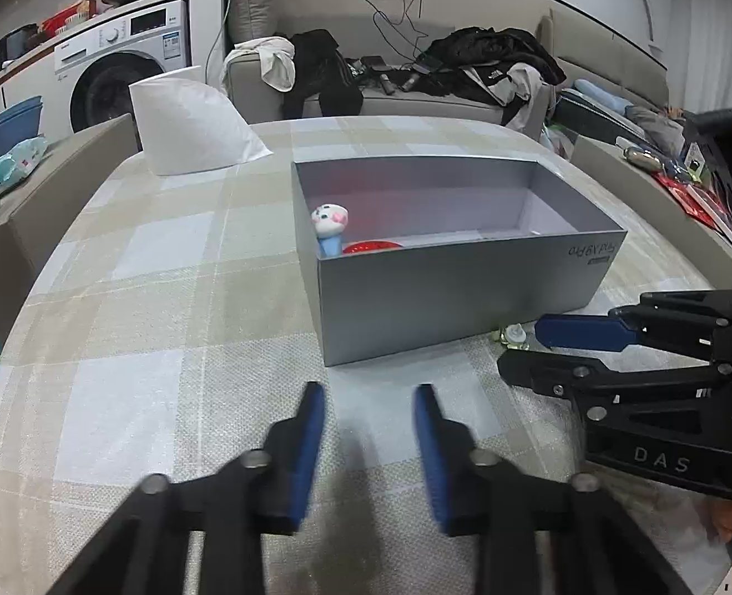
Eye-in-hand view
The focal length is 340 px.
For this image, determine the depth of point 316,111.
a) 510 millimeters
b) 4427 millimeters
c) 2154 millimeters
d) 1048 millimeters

d

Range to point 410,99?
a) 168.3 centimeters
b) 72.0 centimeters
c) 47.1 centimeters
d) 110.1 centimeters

d

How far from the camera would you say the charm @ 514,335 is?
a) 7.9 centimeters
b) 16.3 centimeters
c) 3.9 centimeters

b

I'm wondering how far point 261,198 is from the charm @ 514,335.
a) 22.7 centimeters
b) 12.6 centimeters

a

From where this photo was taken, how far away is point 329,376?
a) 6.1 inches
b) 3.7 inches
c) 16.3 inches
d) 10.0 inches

a

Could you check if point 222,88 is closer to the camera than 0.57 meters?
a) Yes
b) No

b

